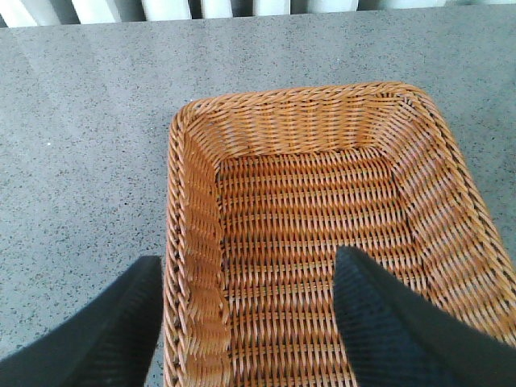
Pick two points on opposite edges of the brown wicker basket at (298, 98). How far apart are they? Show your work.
Physical size ≈ 25.1 cm
Edges: (167, 234), (497, 234)
Apparent size = 497 - 167 = 330 px
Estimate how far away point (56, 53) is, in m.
0.506
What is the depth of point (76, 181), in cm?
40.3
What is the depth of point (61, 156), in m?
0.419
